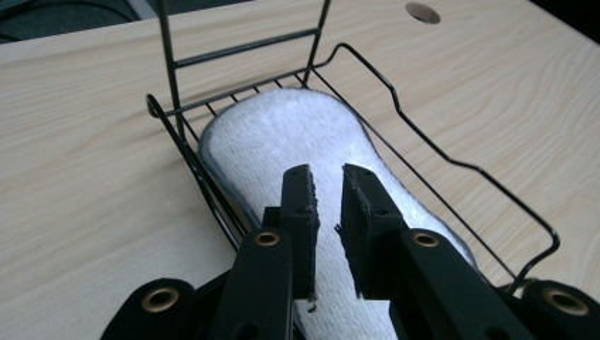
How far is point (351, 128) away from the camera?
0.565 feet

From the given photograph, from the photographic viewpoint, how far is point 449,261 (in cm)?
6.3

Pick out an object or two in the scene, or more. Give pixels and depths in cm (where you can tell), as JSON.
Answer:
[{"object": "wire basket", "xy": [453, 162]}, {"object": "white insole", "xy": [297, 142], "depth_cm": 16.0}]

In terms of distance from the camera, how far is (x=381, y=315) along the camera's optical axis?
0.365ft

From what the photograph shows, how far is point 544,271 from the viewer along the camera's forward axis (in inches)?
8.62

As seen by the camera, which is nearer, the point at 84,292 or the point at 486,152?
the point at 84,292

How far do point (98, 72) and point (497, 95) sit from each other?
1.243 ft

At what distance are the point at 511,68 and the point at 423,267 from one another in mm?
412

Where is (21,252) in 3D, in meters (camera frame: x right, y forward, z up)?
(-0.141, 0.155, -0.042)

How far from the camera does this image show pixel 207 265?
0.171 meters

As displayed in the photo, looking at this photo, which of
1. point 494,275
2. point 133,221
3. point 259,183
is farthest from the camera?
point 494,275

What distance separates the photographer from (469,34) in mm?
394

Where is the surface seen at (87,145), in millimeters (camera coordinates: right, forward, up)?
(-136, 195, 16)

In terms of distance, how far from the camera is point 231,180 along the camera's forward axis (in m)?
0.151

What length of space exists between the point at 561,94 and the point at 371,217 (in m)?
0.422

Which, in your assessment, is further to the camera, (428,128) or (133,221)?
(428,128)

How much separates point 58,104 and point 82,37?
73mm

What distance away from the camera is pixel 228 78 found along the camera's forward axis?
0.838 ft
